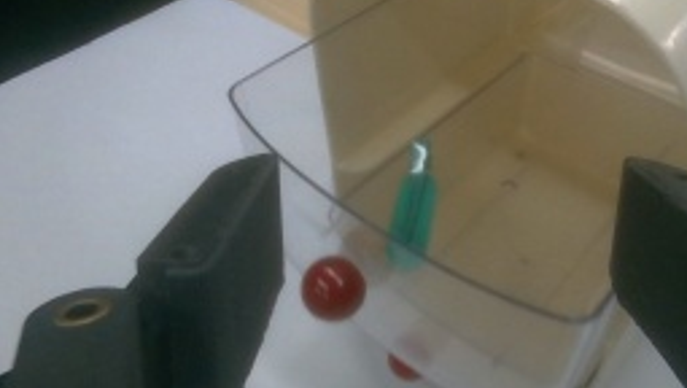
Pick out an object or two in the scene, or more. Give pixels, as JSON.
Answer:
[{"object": "clear drawer", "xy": [418, 276]}]

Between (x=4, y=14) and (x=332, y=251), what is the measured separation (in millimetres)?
919

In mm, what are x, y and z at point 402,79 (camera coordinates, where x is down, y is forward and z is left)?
(-48, 239, -25)

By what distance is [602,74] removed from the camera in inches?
11.38

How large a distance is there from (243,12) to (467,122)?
0.303 meters

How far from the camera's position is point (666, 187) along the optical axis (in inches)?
3.27

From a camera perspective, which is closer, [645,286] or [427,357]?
[645,286]

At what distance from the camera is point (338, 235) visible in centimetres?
15.3

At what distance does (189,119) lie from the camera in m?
0.433

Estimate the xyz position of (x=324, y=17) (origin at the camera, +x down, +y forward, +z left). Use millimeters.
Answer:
(-58, 190, 6)

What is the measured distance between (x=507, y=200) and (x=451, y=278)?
21.2 centimetres

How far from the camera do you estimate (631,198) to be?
0.090 meters

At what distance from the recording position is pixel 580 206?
32.5 centimetres

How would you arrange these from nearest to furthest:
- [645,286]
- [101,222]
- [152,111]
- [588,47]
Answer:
[645,286] < [588,47] < [101,222] < [152,111]

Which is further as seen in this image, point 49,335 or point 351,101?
point 351,101

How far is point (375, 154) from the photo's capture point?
9.47 inches

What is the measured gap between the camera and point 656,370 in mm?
285

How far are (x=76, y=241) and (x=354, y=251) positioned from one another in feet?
0.873
